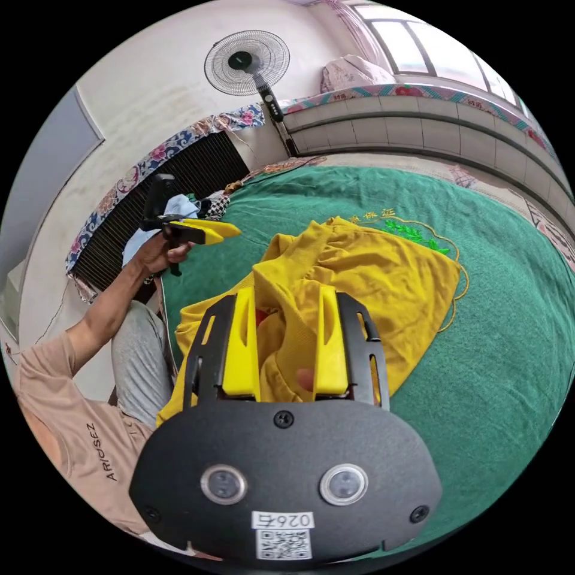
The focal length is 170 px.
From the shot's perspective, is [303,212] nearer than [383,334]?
No

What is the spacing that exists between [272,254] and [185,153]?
4.649 ft

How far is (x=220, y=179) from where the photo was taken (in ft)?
4.133

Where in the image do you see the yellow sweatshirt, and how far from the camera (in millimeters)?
[359,282], 288 millimeters

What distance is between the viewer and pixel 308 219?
52.9cm

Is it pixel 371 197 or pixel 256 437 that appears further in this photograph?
pixel 371 197

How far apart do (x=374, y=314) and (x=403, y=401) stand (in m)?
0.140

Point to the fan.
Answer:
[247, 59]

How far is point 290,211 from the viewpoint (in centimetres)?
61.6

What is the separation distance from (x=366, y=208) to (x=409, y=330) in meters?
0.397

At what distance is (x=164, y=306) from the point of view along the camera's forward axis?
2.004 ft

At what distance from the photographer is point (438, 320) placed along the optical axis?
198 millimetres

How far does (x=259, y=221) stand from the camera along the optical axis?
65.9cm

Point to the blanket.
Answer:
(508,335)

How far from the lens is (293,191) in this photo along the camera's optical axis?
0.723 m

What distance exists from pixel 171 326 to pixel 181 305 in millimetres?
89

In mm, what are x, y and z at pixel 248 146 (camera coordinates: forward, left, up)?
(1268, 398, 1411)

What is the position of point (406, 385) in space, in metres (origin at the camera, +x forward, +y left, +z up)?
(0.185, -0.167, -0.133)

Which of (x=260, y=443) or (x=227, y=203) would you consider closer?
(x=260, y=443)

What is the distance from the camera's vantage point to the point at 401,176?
0.446 metres
